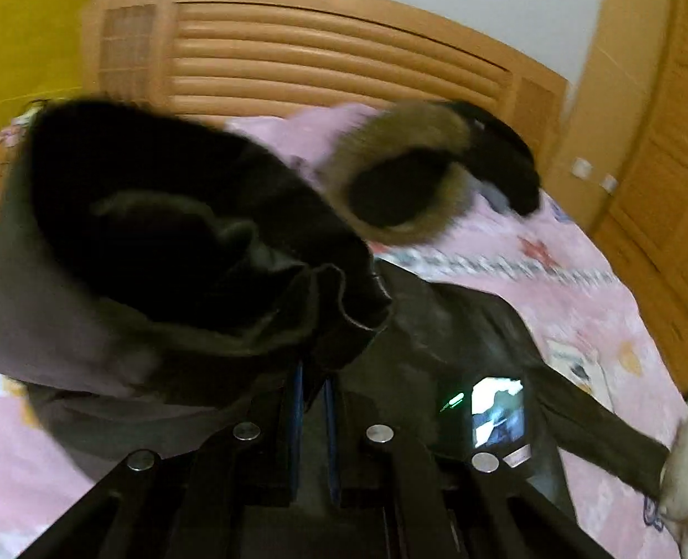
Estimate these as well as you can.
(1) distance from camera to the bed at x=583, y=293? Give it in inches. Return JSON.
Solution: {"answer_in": 29.4}
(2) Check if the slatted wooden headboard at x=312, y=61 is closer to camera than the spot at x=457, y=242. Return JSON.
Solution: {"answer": false}
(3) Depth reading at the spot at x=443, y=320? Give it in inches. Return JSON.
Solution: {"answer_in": 20.8}
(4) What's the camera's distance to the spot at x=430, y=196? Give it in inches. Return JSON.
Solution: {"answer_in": 28.8}
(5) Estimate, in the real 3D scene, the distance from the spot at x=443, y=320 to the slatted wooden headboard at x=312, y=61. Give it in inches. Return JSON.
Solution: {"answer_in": 33.4}
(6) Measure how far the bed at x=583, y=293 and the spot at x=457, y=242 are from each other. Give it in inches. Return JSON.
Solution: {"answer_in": 15.6}
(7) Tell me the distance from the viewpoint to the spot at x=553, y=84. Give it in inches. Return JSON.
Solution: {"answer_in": 38.6}
